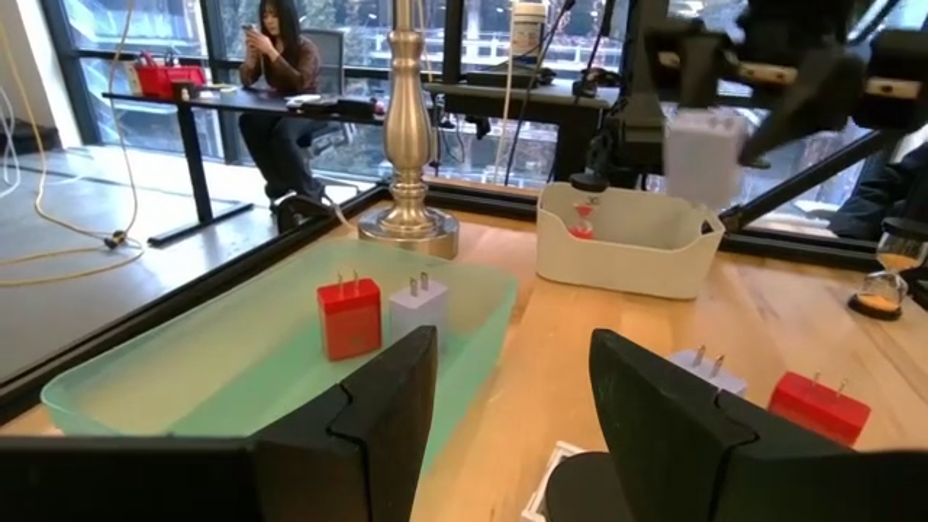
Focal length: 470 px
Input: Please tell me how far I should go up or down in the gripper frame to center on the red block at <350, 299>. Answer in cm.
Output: Down: 9.6 centimetres.
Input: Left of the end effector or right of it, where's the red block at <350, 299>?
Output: Left.
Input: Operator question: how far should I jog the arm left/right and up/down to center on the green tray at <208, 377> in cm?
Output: Left: 20.3 centimetres, down: 14.0 centimetres.
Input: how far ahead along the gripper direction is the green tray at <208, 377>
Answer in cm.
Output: 19.8 centimetres.
